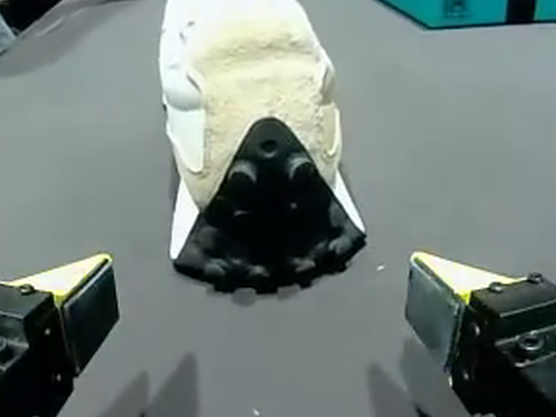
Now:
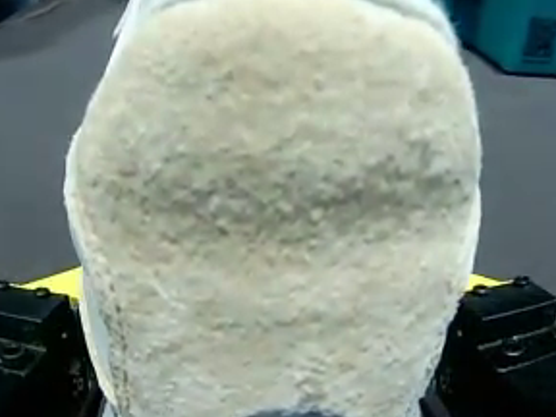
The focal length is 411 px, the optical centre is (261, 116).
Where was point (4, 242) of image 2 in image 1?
[79, 181]
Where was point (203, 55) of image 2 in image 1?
[221, 21]
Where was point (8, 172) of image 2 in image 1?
[65, 144]
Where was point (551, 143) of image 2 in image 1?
[460, 73]
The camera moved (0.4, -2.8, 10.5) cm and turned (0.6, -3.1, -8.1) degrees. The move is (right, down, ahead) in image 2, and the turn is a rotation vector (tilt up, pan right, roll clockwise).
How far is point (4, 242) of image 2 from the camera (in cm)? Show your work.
In image 1: (79, 181)
Lens distortion: too large to triangulate
Estimated depth ≈ 15.6 cm
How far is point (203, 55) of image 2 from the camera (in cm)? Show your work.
In image 1: (221, 21)
Lens distortion: small
With the camera's turn undone = (221, 21) rotated by (-0.6, 3.1, 8.1) degrees = (257, 23)
Disparity in x = 257 − 203 = 54 px
Pixels from centre = 257 − 261 = -4 px
Depth = (focal length × move right − pixels from centre × move ahead) / disparity = (411 × 0.4 − (-4) × 10.5) / 54 = (164.4 − (-42)) / 54 = 206.4 / 54 = 3.8 cm
